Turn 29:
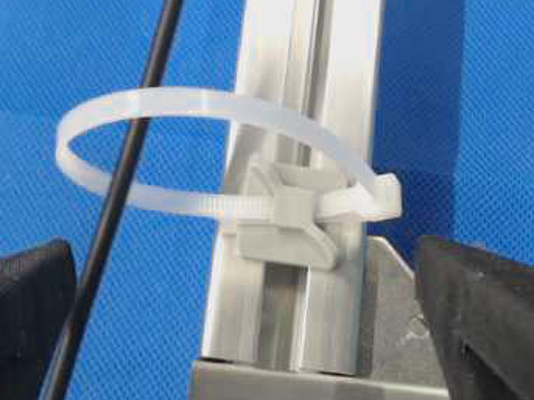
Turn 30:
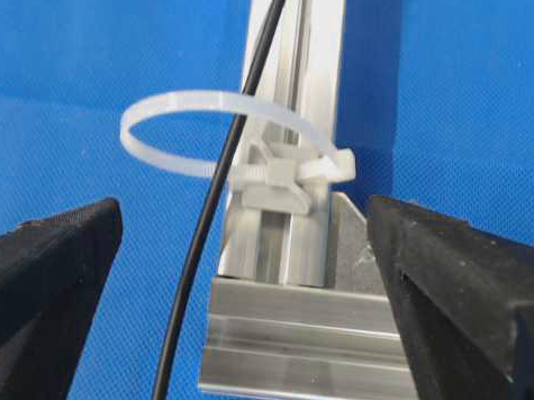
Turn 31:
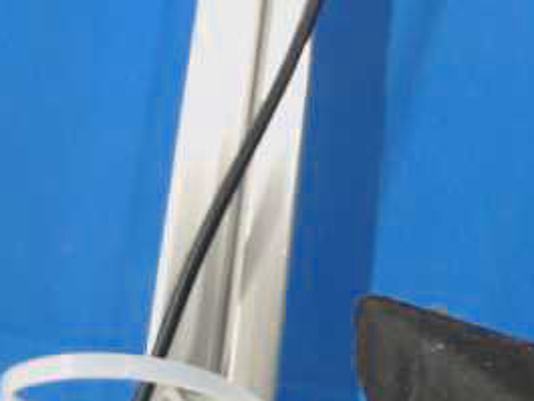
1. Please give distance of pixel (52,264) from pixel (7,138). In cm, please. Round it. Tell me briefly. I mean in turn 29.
The distance is about 11 cm.
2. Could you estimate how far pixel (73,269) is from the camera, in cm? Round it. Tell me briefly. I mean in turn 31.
I'd estimate 32 cm.
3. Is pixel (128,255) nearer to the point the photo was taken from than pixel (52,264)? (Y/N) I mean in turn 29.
N
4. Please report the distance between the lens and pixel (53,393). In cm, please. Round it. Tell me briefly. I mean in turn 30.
I'd estimate 12 cm.
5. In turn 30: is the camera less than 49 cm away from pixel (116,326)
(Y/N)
Y
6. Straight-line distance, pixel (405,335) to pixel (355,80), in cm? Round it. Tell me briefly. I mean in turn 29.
I'd say 6 cm.
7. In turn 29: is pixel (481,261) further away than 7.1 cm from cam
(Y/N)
Y
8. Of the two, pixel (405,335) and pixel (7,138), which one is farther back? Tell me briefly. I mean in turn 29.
The farther one is pixel (7,138).
